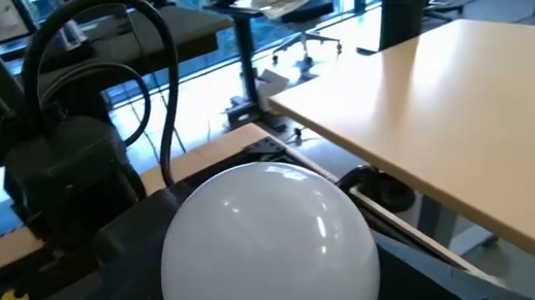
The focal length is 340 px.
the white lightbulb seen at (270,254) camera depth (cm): 7.5
